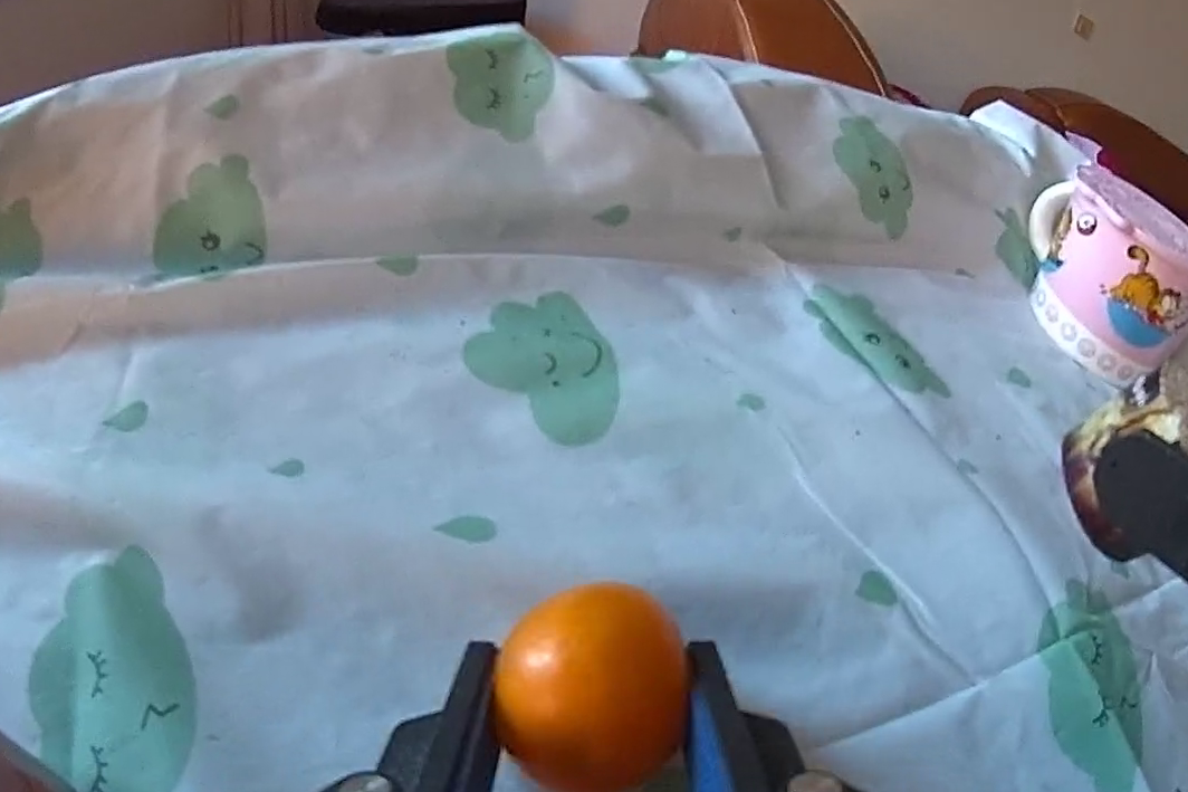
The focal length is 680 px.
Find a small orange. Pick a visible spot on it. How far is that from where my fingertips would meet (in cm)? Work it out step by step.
Where the fingertips would meet: at (589, 668), depth: about 13.1 cm
Small orange: at (594, 671), depth: about 10.1 cm
Ahead = object depth - fingertip depth = 10.1 - 13.1 = -3.0 cm
Right of the fingertips: about 0.1 cm
Down from the fingertips: about -0.7 cm
Straight-line distance = sqrt(ahead^2 + right^2 + down^2) = sqrt((-3.0)^2 + 0.1^2 + (-0.7)^2) = 3.1 cm
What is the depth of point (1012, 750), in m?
0.132
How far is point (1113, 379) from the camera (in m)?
0.268
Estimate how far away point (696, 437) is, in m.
0.183
